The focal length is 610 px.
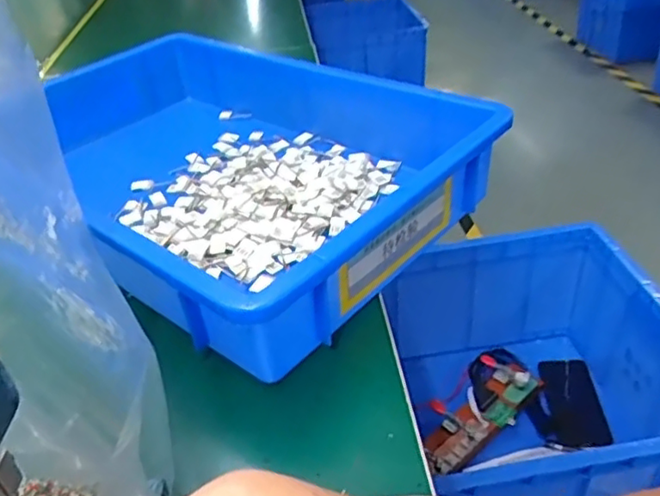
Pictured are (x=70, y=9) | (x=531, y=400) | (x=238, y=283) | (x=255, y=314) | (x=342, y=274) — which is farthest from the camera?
(x=70, y=9)

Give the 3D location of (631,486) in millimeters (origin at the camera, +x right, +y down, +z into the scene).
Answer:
(330, 260, 676)

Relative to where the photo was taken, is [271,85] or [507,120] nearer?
[507,120]

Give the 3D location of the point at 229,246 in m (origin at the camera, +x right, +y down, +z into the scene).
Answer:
(-0.076, -0.001, 0.460)

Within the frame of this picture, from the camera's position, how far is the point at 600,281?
0.955m

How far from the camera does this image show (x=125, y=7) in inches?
59.13

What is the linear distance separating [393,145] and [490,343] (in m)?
0.637

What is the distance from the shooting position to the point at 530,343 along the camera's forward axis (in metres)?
1.089

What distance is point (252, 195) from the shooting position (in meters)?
0.517

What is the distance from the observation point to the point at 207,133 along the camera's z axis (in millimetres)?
631

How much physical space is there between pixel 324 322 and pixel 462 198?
16.3 centimetres

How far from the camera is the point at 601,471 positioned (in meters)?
0.659

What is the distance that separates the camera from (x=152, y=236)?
0.489 m

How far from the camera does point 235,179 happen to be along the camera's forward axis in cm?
54.5

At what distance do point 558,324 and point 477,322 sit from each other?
15.9 cm

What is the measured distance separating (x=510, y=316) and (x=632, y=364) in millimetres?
224

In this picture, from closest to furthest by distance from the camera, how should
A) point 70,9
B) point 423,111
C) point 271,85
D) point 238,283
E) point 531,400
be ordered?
point 238,283 < point 423,111 < point 271,85 < point 531,400 < point 70,9

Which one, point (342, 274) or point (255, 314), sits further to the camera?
point (342, 274)

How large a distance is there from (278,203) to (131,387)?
21.2 centimetres

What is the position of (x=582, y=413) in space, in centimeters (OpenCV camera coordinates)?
(42.3, 27.8, 103.3)

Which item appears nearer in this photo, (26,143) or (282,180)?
(26,143)

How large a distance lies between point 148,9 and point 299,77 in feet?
3.811

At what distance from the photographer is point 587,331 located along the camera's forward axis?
1027 mm
